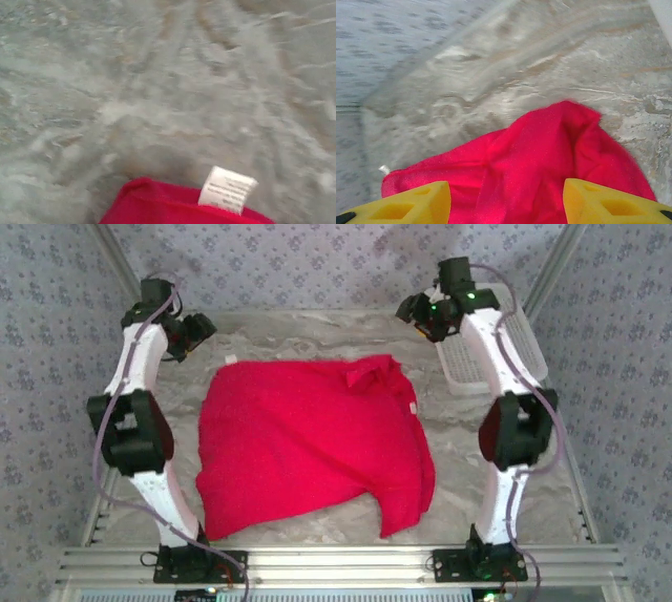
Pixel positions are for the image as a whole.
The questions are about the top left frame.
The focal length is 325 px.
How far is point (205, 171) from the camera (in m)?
0.260
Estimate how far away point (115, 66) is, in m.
0.231
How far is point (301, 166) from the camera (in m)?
0.298
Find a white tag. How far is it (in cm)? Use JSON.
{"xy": [227, 189], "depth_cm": 20.7}
